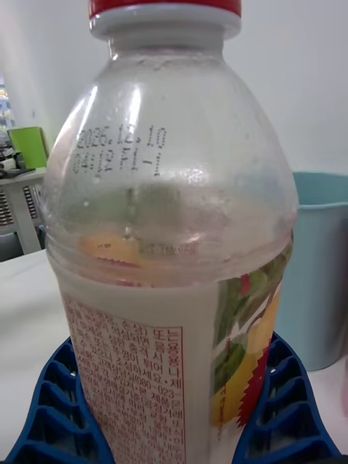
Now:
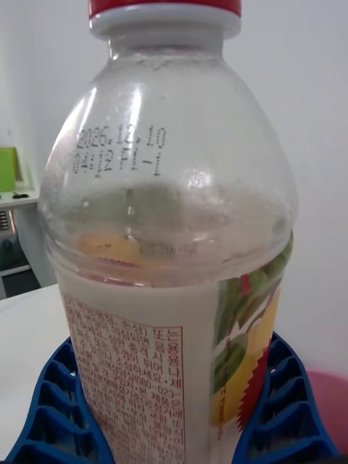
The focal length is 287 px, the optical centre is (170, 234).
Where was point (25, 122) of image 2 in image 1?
[53, 92]
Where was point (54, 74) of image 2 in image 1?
[84, 23]
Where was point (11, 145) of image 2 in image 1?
[37, 125]
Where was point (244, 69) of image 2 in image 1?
out of view
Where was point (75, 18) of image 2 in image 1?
out of view
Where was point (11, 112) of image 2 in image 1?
[37, 88]
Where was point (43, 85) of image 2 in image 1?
[72, 41]
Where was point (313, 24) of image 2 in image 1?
out of view
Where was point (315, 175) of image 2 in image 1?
out of view
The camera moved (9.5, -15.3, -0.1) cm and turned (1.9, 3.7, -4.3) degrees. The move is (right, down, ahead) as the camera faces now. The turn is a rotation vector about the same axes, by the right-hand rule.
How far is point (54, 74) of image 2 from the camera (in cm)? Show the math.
Match in image 1: (84, 23)
Lens distortion: too large to triangulate
Depth ≈ 91.7 cm
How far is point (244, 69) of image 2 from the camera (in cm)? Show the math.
Match in image 1: out of view, so can't triangulate
Depth ≈ 31.8 cm
